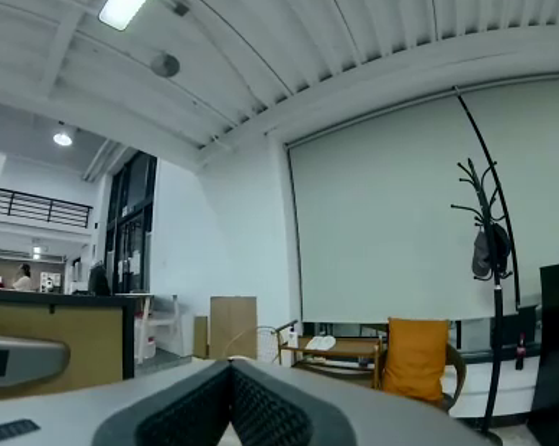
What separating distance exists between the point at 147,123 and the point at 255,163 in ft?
4.356

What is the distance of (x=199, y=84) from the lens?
6.078 feet

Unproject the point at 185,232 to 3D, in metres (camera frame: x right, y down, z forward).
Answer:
(-1.278, 0.111, 2.774)

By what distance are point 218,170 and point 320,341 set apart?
225.8cm

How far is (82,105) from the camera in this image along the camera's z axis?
144.5 centimetres

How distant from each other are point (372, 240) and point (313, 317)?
840 millimetres

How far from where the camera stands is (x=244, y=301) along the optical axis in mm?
2048

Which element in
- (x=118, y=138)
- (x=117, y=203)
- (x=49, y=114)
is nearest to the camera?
(x=49, y=114)

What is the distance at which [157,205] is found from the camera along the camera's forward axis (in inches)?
131.00

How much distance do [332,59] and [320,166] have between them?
1.008 m

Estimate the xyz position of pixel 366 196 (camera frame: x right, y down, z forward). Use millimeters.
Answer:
(768, -240, 1935)

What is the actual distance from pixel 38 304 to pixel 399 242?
6.527 ft

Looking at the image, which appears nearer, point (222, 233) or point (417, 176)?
point (417, 176)

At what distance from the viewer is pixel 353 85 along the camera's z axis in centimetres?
186.7

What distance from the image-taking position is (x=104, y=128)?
1.718 metres

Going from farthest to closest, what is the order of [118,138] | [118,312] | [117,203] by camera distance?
1. [117,203]
2. [118,138]
3. [118,312]

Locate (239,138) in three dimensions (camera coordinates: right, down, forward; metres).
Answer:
(-0.433, -0.992, 2.467)

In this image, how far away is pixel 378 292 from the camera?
169.3 cm

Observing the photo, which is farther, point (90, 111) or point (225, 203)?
point (225, 203)

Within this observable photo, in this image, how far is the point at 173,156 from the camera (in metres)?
2.440

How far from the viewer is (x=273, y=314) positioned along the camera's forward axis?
6.168 ft

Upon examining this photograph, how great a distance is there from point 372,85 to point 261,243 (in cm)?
179.6

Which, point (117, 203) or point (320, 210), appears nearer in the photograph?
point (320, 210)
